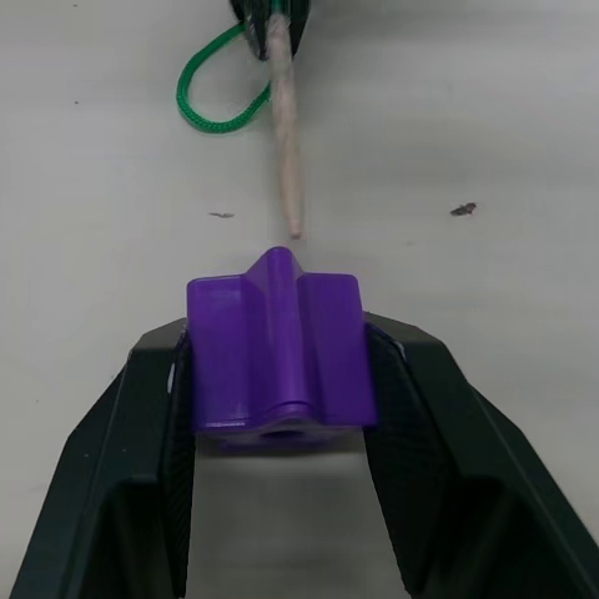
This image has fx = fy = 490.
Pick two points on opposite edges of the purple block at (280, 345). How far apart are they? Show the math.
Physical size ≈ 3.4 cm
Opposite edges: (275, 249), (286, 443)
Size in pixels = sqrt((286 - 275)^2 + (443 - 249)^2) = 194 px
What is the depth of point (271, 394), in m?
0.073
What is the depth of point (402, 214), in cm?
11.8
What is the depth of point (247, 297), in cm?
8.6
